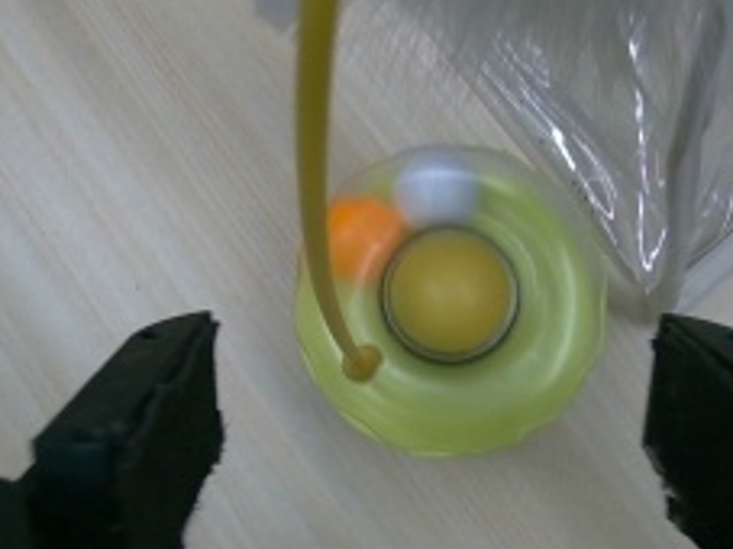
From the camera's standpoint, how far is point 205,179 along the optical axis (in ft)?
0.823

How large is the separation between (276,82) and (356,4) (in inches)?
1.57

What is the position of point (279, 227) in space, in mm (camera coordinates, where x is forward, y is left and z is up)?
(247, 30, 16)

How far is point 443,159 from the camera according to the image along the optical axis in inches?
7.67

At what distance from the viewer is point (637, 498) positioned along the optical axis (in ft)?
0.755

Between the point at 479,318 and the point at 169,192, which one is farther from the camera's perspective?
the point at 169,192

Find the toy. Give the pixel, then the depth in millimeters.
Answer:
(450, 301), 180 millimeters

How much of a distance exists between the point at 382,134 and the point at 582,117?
0.069 m

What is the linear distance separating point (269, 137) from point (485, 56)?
0.081m

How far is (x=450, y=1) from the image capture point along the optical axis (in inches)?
9.98

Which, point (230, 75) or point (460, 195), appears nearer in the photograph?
point (460, 195)

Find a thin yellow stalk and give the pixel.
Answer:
(318, 140)

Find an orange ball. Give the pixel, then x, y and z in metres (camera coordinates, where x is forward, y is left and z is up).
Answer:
(360,227), at (0.190, 0.002, 0.012)

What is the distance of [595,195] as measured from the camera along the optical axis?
24.1cm

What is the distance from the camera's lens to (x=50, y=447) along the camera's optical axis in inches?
2.65

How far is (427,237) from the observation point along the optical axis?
185mm

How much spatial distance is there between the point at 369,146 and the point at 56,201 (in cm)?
11.3

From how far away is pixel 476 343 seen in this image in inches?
7.12

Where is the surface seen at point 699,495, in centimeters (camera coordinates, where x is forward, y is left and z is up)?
(8.6, -4.2, -2.8)

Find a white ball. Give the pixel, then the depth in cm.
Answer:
(434, 185), 19.1 cm

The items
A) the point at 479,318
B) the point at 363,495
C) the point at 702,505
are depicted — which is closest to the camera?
the point at 702,505
